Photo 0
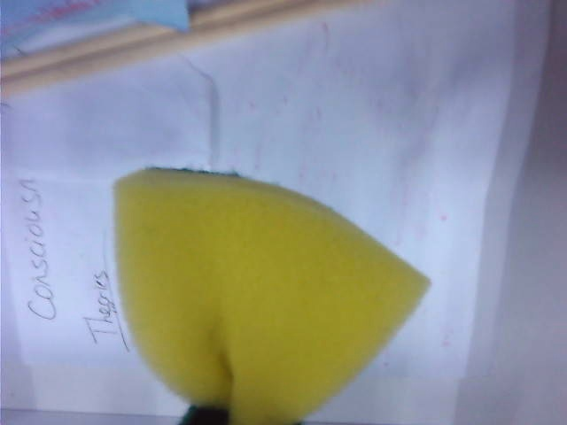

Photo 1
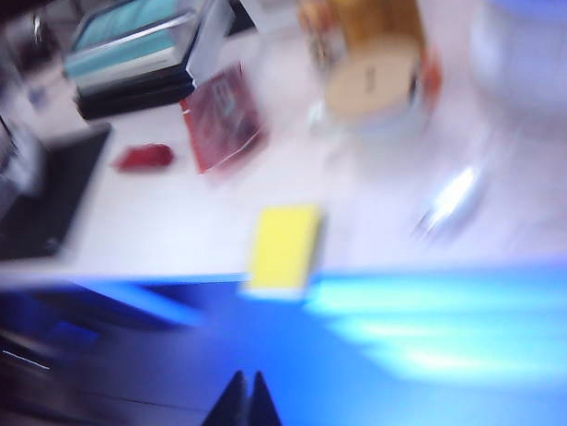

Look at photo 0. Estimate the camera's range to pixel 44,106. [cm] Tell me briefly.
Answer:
15.8 centimeters or so.
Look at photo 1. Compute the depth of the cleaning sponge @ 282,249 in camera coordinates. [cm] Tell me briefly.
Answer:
Somewhere near 43.8 centimeters.
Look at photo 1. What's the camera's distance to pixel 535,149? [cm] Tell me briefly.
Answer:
39.3 centimeters.
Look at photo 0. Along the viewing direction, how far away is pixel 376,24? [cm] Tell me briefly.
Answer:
It's about 14.9 centimeters away.
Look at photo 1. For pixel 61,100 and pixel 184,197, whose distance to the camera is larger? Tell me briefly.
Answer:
My answer is pixel 61,100.
